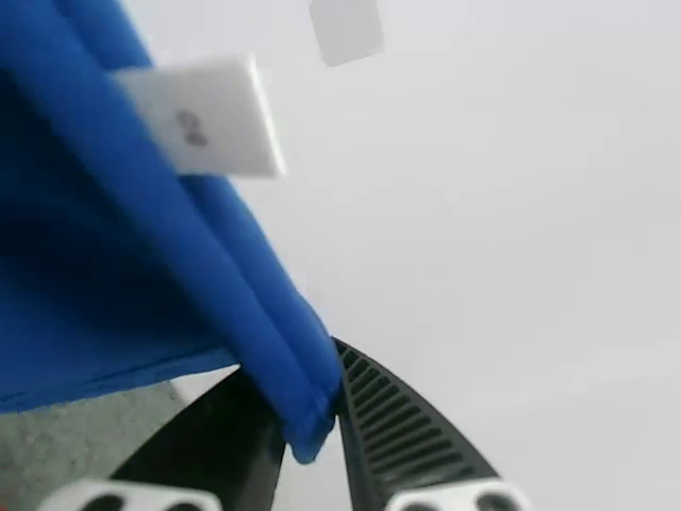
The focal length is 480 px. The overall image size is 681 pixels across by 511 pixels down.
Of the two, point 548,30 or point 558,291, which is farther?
point 558,291

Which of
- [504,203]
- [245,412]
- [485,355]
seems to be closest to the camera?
[245,412]

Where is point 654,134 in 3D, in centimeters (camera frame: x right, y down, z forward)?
(34.5, -13.8, 54.6)

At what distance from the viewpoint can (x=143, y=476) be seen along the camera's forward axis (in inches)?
3.01

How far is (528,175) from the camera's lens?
22.09 inches

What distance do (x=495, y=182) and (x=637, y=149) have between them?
16.4 cm

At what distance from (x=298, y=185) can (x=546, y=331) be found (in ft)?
1.25

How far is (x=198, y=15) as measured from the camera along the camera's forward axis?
49.3cm

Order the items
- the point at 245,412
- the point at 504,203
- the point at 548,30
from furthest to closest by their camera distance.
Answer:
the point at 504,203, the point at 548,30, the point at 245,412

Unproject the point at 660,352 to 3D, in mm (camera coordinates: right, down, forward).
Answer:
(424, 133, 659)

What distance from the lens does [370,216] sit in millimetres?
578

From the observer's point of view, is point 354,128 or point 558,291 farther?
point 558,291

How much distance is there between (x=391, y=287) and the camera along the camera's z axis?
2.013 feet

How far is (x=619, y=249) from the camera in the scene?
0.60 metres

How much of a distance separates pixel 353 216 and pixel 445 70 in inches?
7.49

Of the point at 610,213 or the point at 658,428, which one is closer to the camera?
the point at 610,213

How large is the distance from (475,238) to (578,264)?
138mm

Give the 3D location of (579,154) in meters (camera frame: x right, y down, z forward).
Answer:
(0.262, -0.116, 0.553)

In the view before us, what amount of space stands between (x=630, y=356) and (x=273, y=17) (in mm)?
622

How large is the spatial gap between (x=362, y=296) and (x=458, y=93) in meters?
0.27

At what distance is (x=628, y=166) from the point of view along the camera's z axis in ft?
1.84

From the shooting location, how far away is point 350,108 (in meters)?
0.53

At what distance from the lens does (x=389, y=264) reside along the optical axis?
60.1 centimetres
